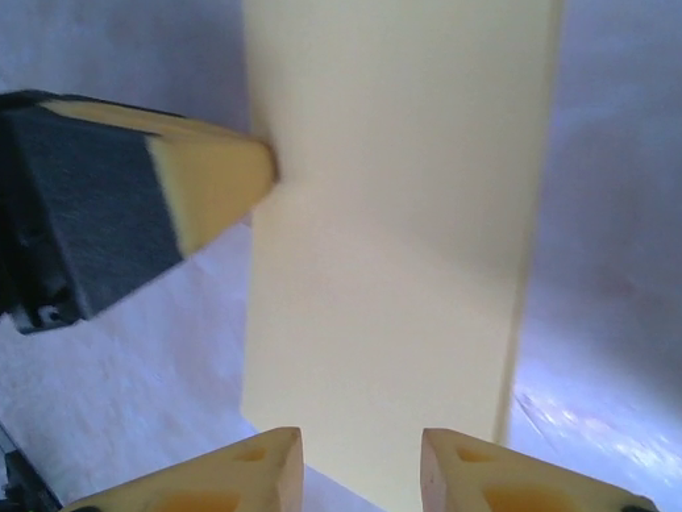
depth from camera for point x=398, y=409
(in centimeters)
Answer:
14.9
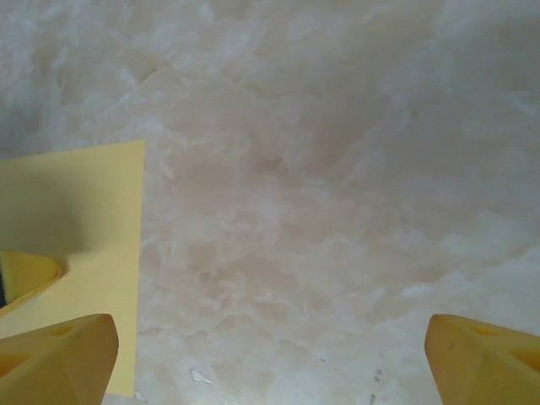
depth from camera for point x=88, y=74
(in centimeters)
Answer:
29.8
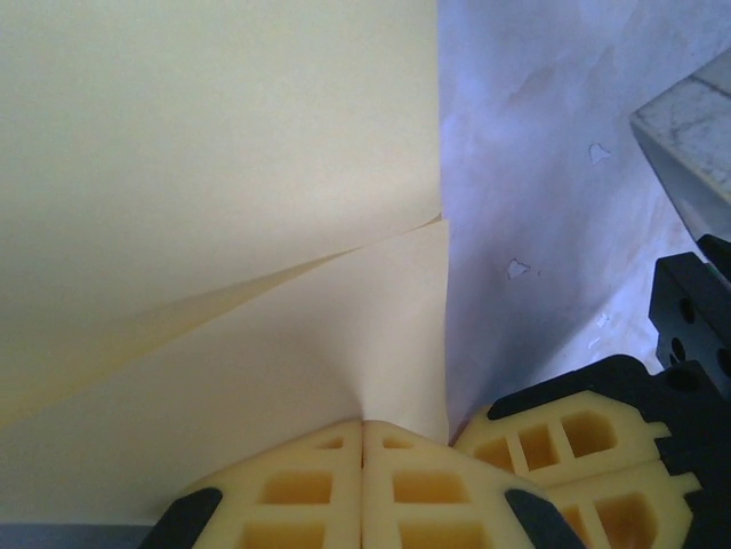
depth from camera for point x=311, y=361
(in centimeters)
Answer:
8.0
